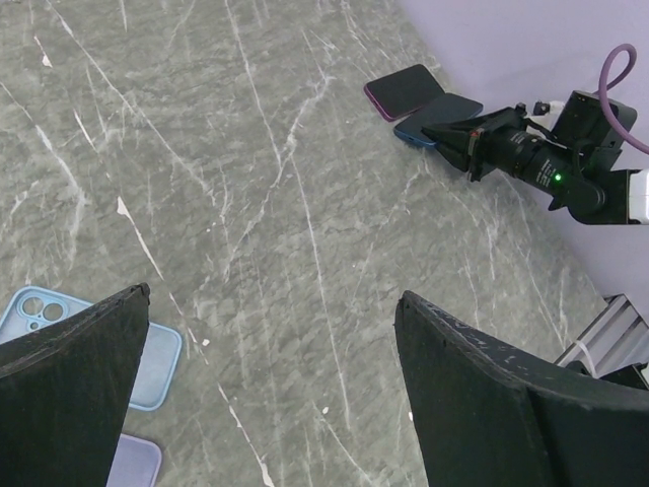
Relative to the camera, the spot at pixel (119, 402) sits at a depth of 11.8 centimetres.
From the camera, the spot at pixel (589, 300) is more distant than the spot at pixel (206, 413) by 31.0 centimetres.
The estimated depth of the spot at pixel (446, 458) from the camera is 10.3 centimetres.
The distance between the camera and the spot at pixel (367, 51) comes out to 70.9 centimetres.
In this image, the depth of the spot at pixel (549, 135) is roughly 53.9 centimetres.
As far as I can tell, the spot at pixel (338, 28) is 69.9 centimetres from the camera.
